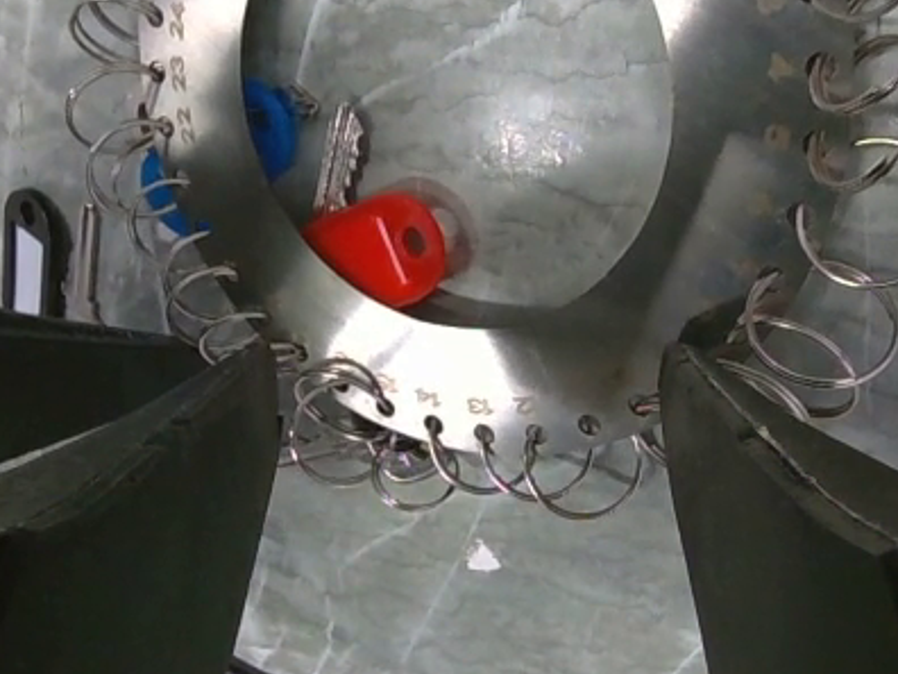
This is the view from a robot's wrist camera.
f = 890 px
1. If y counts upward from the bottom of the image, does max(y of the bare silver key at (348, 139), y of the red-headed key at (382, 241)) equal the y of the bare silver key at (348, 139)?
yes
2. Reading the image from its top edge downward, does the red-headed key at (382, 241) come after the bare silver key at (348, 139)?
yes
